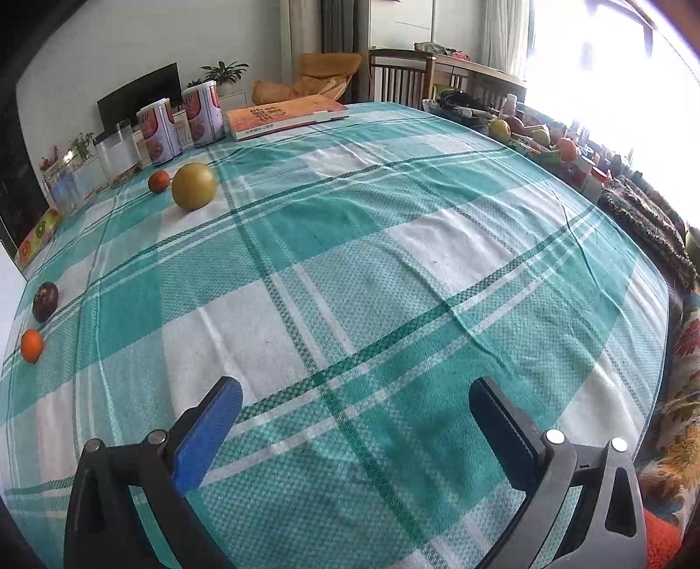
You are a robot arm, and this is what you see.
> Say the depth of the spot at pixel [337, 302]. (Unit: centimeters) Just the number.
15.6
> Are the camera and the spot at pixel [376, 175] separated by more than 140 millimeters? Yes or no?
Yes.
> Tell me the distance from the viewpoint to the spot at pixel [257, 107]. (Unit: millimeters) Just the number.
411
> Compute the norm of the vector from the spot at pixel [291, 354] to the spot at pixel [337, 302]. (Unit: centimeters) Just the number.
4.1
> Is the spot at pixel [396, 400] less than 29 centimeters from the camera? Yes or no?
Yes.
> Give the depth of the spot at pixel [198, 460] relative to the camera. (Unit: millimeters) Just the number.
66
